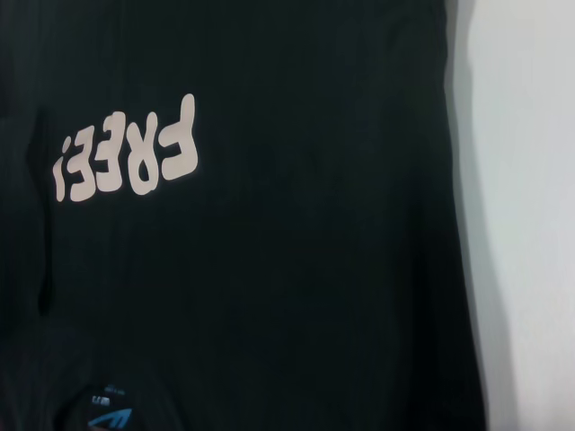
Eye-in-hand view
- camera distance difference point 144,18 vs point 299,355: 11.5cm.
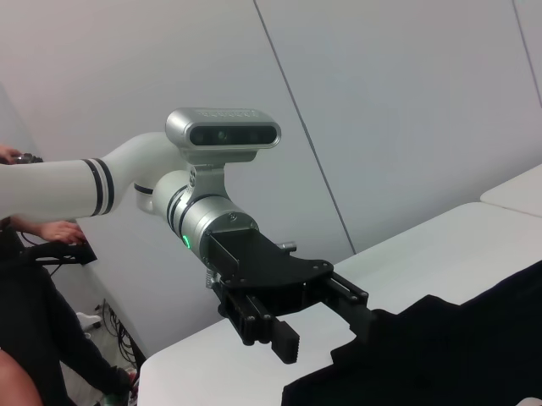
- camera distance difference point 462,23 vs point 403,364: 31.6cm.
